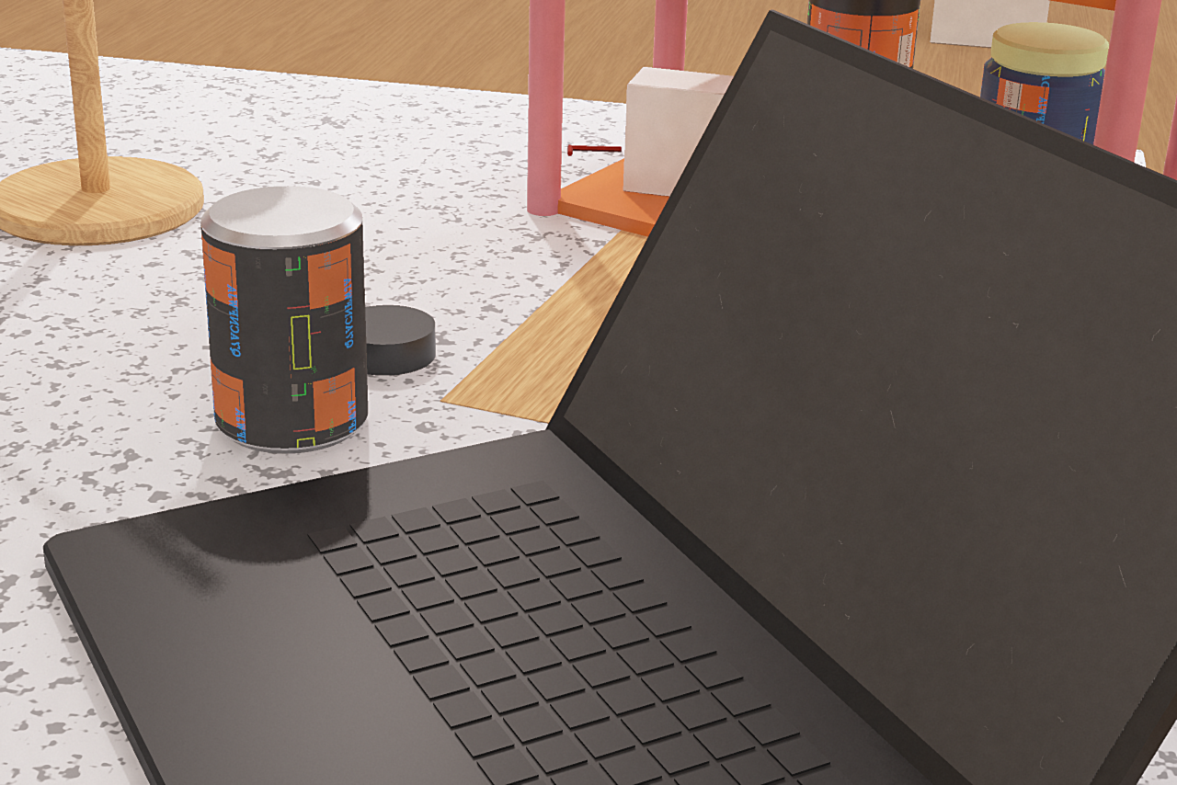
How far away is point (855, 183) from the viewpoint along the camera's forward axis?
29.22 inches

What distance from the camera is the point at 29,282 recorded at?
102.8cm

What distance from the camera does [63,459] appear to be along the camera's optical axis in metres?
0.841

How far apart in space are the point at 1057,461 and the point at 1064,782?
0.360 feet

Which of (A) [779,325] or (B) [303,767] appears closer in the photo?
(B) [303,767]

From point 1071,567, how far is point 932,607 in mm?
59

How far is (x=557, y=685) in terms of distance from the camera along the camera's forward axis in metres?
0.667

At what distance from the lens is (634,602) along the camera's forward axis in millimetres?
719

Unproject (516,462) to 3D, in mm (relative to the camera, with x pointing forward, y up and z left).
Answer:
(824, -32, 33)

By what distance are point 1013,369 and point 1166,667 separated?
129mm

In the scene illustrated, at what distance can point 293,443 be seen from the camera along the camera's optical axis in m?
0.845

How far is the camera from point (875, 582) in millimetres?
669

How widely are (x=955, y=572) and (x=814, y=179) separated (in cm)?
19.9

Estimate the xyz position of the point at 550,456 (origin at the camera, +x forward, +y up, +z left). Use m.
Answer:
(0.831, -0.029, 0.018)

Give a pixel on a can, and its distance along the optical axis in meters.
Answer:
(286,317), 0.817 meters

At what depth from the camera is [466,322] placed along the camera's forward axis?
0.995 m

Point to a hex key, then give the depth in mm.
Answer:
(592, 149), 1266 mm

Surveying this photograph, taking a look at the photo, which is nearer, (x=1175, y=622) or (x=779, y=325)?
(x=1175, y=622)
